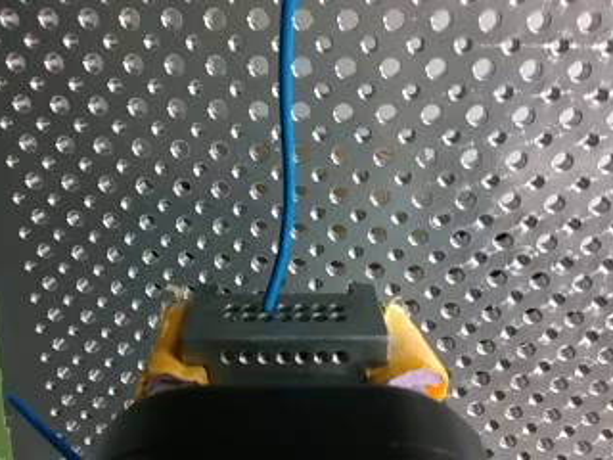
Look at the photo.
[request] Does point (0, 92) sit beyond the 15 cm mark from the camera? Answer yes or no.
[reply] Yes.
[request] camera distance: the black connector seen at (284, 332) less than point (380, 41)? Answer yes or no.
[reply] Yes.
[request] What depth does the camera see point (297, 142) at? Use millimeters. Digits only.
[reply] 279
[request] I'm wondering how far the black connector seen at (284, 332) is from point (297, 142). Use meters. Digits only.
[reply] 0.176
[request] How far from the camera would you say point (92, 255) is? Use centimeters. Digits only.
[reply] 31.0
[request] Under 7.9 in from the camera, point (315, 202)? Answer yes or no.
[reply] No.
